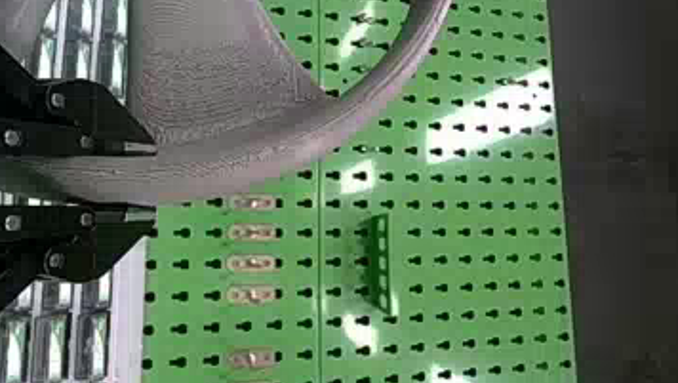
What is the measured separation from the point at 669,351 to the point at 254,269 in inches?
37.20

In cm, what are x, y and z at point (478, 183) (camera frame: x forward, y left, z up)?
(79.1, -26.4, 1.5)

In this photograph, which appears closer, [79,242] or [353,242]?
[79,242]

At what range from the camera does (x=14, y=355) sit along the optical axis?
0.437 meters

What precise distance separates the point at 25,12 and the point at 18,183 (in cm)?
6.4

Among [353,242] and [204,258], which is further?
[353,242]

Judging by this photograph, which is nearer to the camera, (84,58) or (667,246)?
(84,58)

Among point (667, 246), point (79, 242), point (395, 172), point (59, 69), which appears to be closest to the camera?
point (79, 242)

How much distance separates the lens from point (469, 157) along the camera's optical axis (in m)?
0.793

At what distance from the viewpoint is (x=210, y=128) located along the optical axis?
14.6 centimetres

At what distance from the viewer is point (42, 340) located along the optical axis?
1.463 ft

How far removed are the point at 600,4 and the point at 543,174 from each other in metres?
0.500

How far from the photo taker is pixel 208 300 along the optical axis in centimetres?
64.6

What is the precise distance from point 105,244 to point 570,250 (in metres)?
0.981

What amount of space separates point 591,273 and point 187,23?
1011 millimetres

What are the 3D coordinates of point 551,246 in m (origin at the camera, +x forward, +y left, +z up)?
(0.816, -0.410, -0.107)

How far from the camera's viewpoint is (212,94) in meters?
0.146

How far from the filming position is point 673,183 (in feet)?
3.281

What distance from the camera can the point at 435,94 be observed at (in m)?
0.789

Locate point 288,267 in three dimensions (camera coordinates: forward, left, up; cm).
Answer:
(68.6, 8.5, -12.7)

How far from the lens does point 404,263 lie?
0.737m

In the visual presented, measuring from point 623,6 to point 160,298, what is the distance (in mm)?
1212

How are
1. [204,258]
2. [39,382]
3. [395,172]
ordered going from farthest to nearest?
[395,172] > [204,258] > [39,382]
